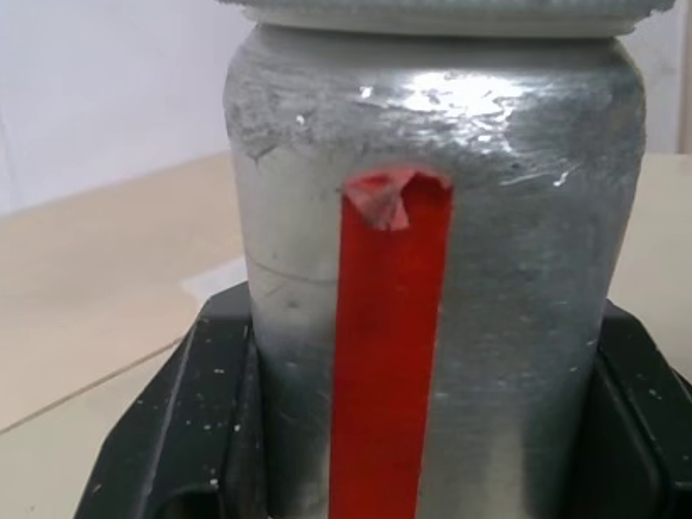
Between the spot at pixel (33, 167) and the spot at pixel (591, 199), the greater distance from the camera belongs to the spot at pixel (33, 167).
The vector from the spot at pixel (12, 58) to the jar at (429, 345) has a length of 69.3 cm.
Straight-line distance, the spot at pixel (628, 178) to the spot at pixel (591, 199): 0.6 cm.
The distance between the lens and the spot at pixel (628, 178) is 6.4 cm.
